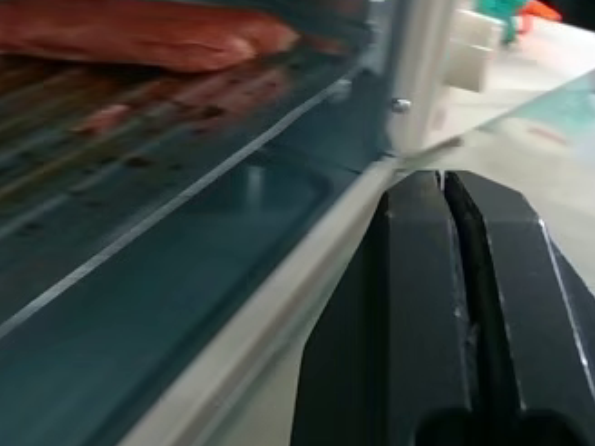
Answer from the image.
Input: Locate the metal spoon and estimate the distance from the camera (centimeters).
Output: Not visible
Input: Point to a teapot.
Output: Not visible
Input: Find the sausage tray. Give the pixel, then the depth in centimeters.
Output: <86, 138>, 26.5cm
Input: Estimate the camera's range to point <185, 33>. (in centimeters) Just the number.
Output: 29.5
